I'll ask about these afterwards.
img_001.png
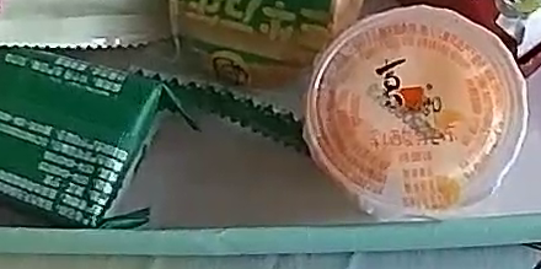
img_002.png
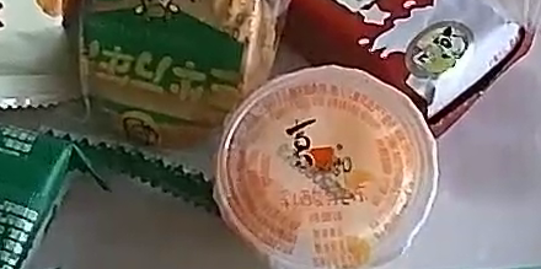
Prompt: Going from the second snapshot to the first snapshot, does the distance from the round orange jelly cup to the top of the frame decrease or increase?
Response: decrease

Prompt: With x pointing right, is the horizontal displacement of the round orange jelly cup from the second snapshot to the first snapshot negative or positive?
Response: positive

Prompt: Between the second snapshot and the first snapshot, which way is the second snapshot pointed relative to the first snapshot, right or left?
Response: right

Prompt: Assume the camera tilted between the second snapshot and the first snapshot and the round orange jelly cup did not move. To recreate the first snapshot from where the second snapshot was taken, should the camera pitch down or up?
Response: down

